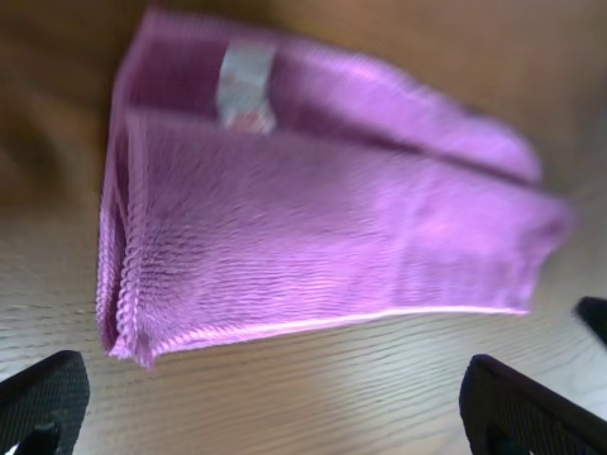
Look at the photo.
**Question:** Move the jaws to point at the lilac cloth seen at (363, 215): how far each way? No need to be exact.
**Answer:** 0.04m right; 0.00m up

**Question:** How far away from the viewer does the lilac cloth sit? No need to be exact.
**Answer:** 0.17m

